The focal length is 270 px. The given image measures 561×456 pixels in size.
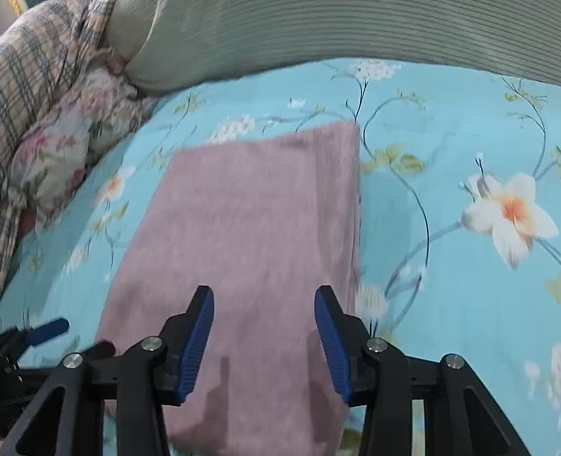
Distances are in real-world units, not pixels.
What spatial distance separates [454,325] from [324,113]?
0.962 feet

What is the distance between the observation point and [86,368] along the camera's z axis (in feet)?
0.200

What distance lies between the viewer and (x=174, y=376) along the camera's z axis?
0.066 m

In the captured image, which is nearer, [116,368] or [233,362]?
[116,368]

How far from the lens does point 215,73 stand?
0.483m

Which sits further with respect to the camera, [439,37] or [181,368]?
[439,37]

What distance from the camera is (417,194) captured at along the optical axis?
0.245 m

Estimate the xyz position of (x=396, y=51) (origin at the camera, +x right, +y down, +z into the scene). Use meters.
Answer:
(0.192, -0.281, 0.345)

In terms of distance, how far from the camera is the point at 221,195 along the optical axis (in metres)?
0.255

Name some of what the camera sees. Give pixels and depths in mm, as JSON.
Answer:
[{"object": "grey-green striped pillow", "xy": [354, 9], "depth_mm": 314}]

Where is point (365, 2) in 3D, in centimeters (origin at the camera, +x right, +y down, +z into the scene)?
(13.7, -34.3, 29.8)

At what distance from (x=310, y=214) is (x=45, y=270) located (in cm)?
46.1

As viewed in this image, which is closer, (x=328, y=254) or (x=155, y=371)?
(x=155, y=371)

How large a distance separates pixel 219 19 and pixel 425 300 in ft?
1.721

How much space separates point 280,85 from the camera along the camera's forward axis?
1.328 ft

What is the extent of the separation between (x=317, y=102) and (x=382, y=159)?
14.0 centimetres

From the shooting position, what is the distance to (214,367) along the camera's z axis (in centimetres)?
16.3

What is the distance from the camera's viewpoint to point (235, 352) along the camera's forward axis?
16.5cm
